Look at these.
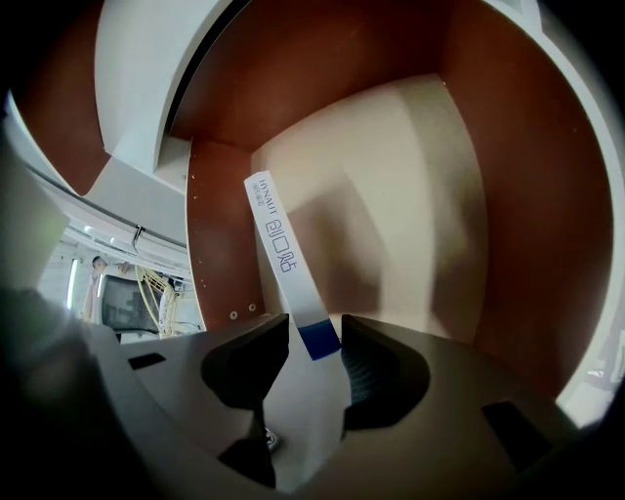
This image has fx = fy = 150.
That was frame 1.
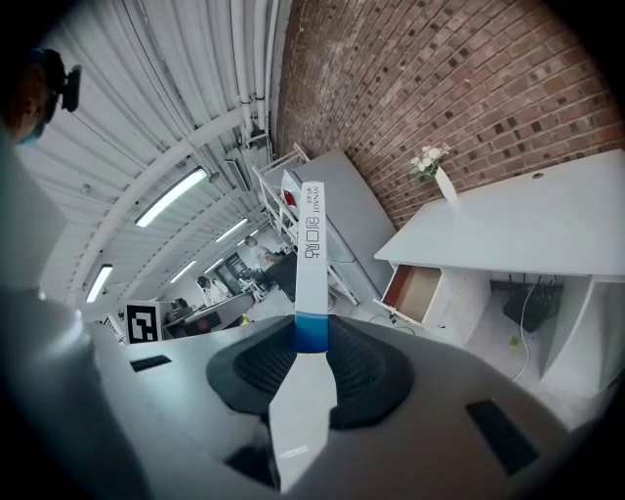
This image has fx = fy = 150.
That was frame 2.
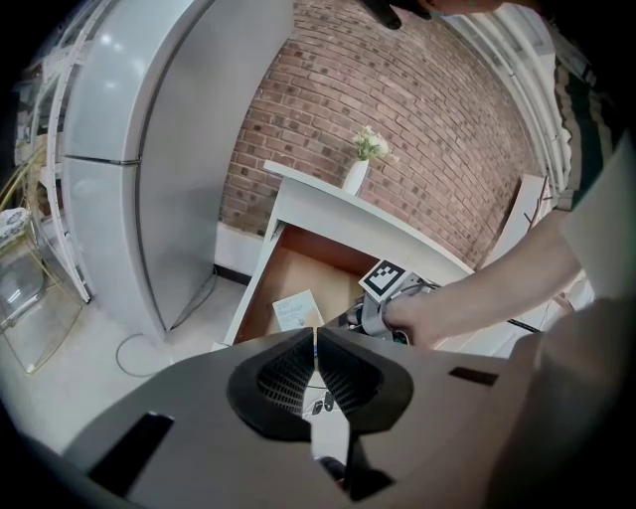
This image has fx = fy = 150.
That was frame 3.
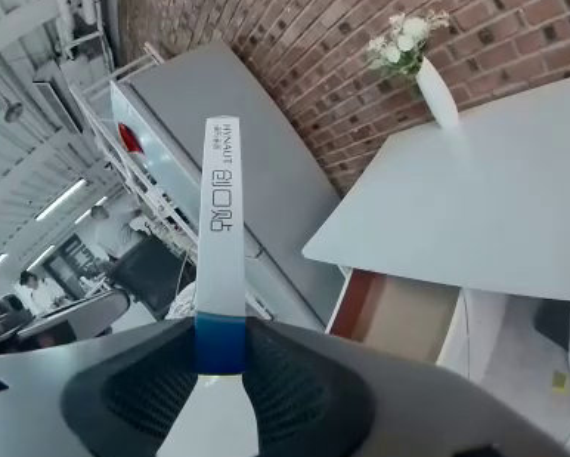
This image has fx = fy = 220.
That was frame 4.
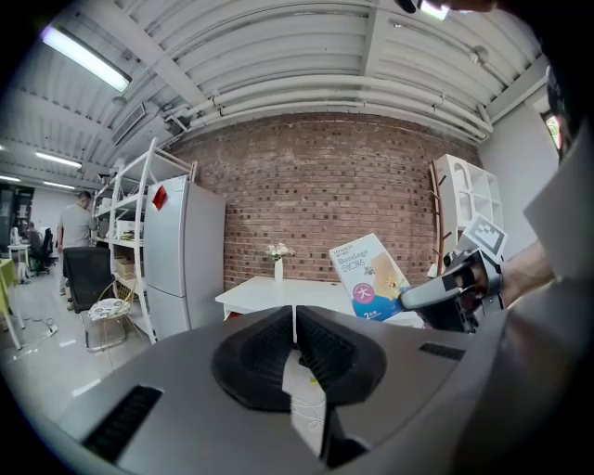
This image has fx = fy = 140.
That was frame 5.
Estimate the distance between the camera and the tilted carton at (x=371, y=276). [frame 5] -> I'd estimate 18.6 cm.
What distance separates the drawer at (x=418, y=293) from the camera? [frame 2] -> Around 65.5 cm.
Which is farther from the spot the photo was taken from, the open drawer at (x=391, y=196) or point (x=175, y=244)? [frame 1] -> Farther: point (x=175, y=244)
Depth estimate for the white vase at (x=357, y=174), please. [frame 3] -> Estimated at 63.8 cm.
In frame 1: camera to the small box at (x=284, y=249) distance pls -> Estimated at 9.5 cm.
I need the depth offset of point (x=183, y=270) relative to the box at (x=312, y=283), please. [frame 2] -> Point (x=183, y=270) sits 390.4 cm further back.
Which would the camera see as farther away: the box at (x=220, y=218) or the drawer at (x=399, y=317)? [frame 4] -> The farther one is the drawer.
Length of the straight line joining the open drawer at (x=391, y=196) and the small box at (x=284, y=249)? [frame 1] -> It's about 9.5 cm.
